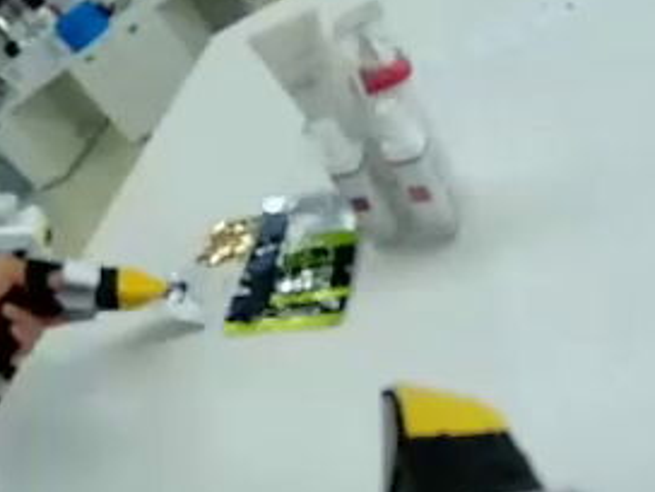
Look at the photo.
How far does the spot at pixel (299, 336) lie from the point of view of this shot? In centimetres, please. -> I'd estimate 38.6 centimetres.
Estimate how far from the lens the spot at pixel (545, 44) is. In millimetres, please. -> Looks like 456 millimetres.
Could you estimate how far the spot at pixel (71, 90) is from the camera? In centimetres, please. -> Somewhere near 335.6 centimetres.
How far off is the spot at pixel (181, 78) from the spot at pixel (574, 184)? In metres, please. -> Best guess: 2.643 metres.
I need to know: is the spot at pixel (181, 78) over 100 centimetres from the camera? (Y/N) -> Y
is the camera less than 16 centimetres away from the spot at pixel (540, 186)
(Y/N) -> N
